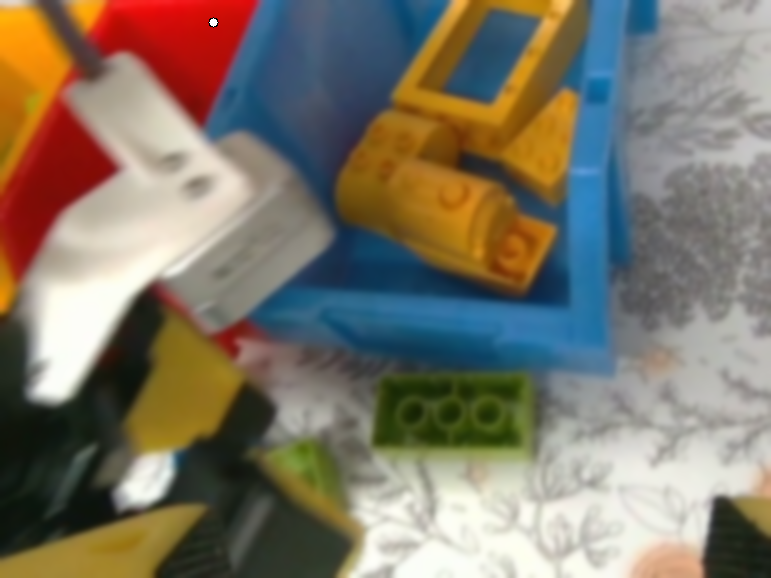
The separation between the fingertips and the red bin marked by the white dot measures 356mm.
